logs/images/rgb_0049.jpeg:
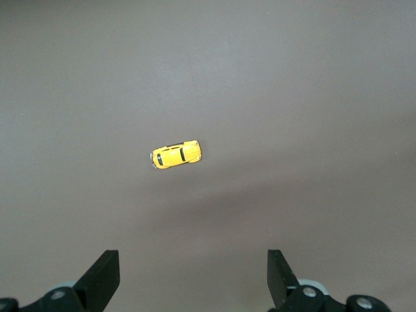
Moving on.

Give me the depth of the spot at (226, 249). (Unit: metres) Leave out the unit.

0.605

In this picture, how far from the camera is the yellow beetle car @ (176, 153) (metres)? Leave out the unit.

0.535

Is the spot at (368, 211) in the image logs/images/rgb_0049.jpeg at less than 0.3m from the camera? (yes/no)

No.

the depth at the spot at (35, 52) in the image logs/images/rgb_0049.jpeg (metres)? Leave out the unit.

0.525

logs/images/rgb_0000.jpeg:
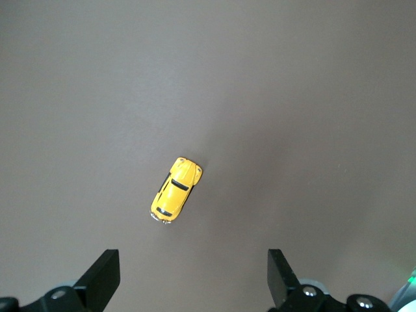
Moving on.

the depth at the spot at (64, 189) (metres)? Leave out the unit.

0.404

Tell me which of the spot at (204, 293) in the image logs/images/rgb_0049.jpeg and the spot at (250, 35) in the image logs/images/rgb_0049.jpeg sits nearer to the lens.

spot at (250, 35) in the image logs/images/rgb_0049.jpeg

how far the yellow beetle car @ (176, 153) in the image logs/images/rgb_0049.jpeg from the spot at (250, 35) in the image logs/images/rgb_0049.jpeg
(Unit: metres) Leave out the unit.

0.292

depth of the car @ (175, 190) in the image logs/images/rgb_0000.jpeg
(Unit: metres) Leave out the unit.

0.387

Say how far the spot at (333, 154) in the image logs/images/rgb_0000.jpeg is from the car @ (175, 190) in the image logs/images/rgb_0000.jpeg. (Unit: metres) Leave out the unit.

0.274

